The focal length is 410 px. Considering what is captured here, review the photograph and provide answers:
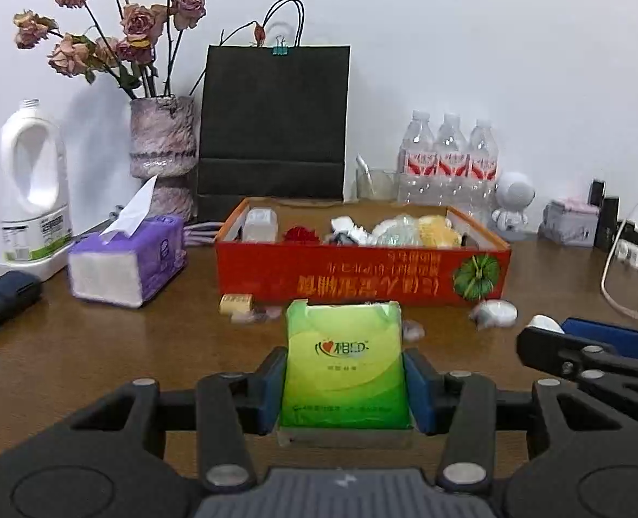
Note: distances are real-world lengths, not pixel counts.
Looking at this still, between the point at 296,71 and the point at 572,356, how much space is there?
0.629 meters

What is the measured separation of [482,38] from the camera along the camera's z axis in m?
0.683

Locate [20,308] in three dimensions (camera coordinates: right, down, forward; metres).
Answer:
(-0.353, 0.058, 0.380)

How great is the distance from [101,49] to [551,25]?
898 millimetres

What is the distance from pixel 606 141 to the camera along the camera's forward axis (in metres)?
0.728

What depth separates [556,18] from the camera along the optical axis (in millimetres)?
647

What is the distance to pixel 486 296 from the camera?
17.59 inches

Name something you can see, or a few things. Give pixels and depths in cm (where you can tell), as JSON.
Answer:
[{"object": "white jug", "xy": [32, 186], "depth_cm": 45.7}, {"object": "green tissue pack", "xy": [346, 365], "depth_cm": 14.5}, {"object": "red cardboard box", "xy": [361, 282], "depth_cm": 43.7}, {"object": "purple tissue box", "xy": [130, 266], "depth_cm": 39.9}, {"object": "white case", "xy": [547, 323]}, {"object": "black paper bag", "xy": [273, 132], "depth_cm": 66.2}]

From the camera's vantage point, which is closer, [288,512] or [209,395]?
[288,512]

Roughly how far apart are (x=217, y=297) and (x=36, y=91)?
2.623ft

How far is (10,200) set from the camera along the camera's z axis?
0.410 meters

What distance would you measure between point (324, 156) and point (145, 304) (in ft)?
1.276

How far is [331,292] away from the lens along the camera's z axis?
44.0 cm

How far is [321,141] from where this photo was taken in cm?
66.3

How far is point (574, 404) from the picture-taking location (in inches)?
3.03

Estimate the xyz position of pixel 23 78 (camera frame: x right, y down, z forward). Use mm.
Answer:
(-758, -449, 744)

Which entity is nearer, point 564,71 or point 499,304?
point 499,304

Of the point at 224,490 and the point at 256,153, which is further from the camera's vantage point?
the point at 256,153
